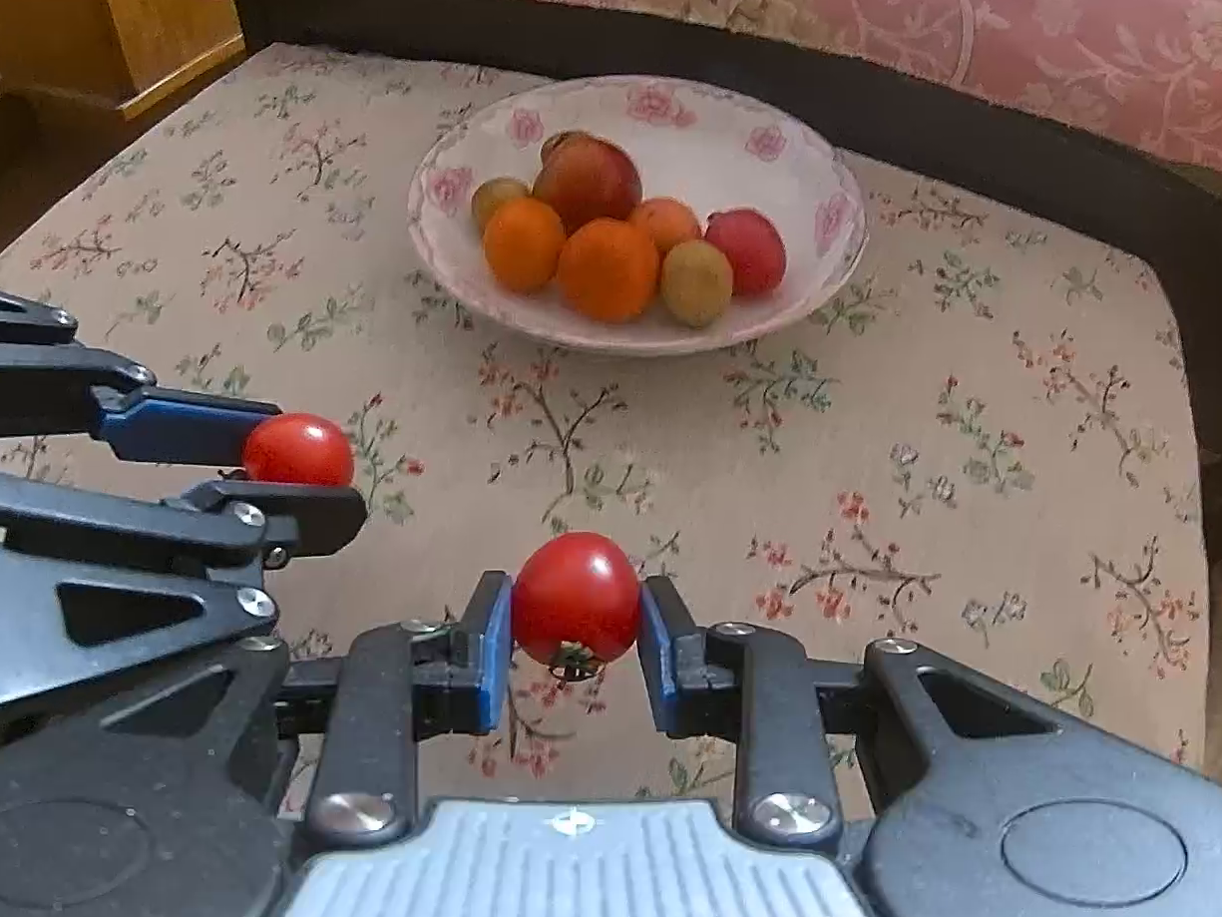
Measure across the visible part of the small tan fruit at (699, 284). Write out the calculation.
Real size ≈ 2.5 cm
Edges: (659, 284), (732, 284)
Size in pixels = 732 − 659 = 73 px
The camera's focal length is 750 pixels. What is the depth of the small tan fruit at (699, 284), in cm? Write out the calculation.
Depth = focal length × real size / size in pixels = 750 × 2.5 / 73 = 25.7 cm
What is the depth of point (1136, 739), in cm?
16.5
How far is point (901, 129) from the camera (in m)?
0.32
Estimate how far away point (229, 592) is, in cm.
10.9
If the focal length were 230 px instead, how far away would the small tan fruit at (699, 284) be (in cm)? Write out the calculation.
Depth = focal length × real size / size in pixels = 230 × 2.5 / 73 = 7.9 cm
